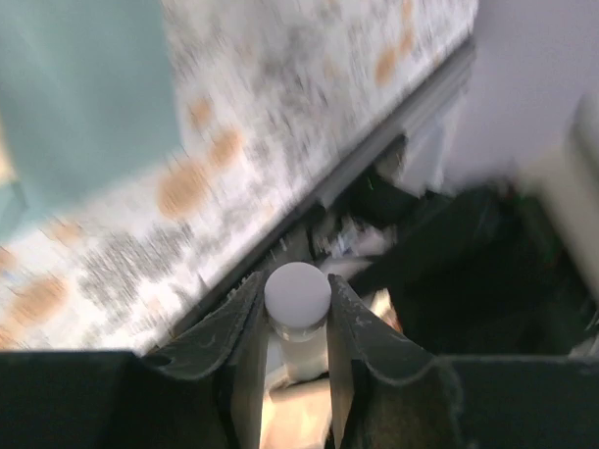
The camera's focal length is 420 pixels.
(1) the spot at pixel <79, 156> further from lens than the spot at pixel <153, 175>
Options: Yes | No
Solution: No
(2) Please determine how far apart the spot at pixel <484, 85> and the spot at pixel <153, 175> are.
Options: 84.3 cm | 59.6 cm | 42.2 cm
Solution: 59.6 cm
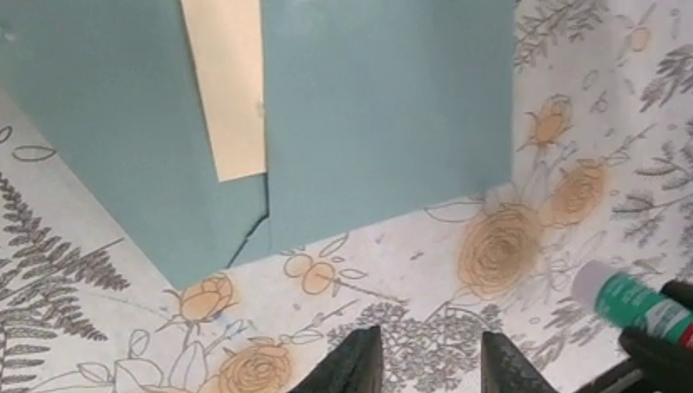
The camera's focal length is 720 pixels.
(3) the spot at pixel <441, 290> further from lens than the spot at pixel <394, 45>
Options: No | Yes
Solution: Yes
(4) Please determine how far apart the spot at pixel <603, 296> and the spot at pixel <226, 86> are.
Options: 15.1 cm | 9.1 cm | 3.3 cm | 5.5 cm
Solution: 15.1 cm
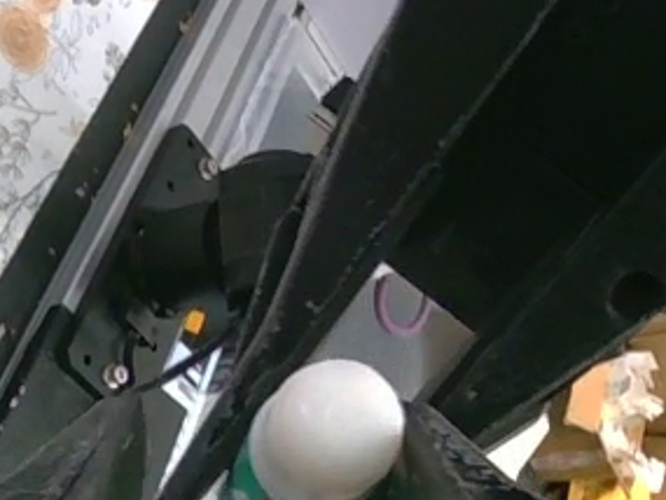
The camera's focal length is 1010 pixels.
(5) the spot at pixel <75, 498> further from lens than the spot at pixel <501, 353>
Options: No | Yes
Solution: No
(6) Please determine how far apart the spot at pixel <501, 353> and the spot at pixel <419, 31> are.
Options: 15.9 cm | 2.9 cm | 5.1 cm | 9.0 cm
Solution: 5.1 cm
